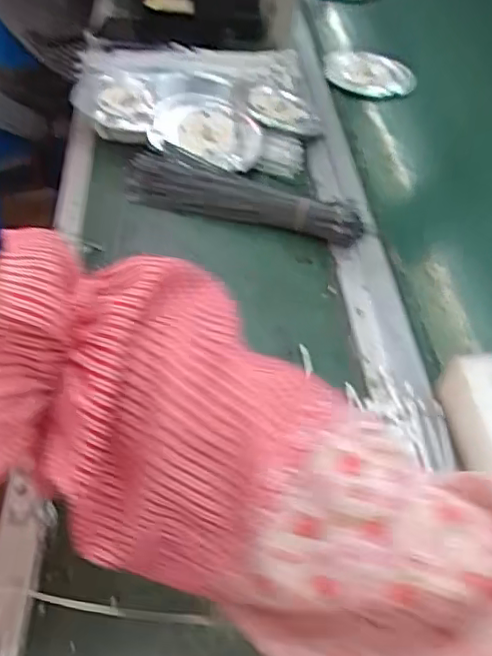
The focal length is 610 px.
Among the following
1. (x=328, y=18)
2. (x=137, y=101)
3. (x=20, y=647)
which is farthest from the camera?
(x=328, y=18)

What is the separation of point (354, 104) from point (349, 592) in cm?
73.3

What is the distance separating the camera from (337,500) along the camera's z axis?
0.642 feet

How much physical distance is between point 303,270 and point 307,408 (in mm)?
327

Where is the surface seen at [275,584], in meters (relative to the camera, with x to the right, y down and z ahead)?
(0.010, 0.085, 0.196)

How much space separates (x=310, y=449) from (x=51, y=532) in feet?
0.66

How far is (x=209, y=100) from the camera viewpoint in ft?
2.08

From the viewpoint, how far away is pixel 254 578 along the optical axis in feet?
0.66

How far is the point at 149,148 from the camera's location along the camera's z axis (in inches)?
23.68

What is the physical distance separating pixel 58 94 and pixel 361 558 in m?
1.16

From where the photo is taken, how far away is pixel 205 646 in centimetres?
29.3

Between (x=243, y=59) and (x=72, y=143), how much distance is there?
21.8 cm

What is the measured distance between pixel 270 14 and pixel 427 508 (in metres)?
0.78

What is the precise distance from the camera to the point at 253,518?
19.9 centimetres

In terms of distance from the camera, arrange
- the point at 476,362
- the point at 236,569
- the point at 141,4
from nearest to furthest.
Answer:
the point at 236,569
the point at 476,362
the point at 141,4

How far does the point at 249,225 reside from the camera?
55.9 cm

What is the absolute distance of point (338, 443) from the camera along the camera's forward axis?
8.12 inches

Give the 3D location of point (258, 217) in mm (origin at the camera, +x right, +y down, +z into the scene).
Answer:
(11, -97, 554)

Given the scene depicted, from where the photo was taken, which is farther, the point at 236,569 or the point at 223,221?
the point at 223,221

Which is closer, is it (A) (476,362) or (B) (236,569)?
(B) (236,569)

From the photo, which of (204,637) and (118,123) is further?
(118,123)

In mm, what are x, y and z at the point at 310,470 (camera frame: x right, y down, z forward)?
(21, 47, 199)

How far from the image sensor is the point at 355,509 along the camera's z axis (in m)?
0.19
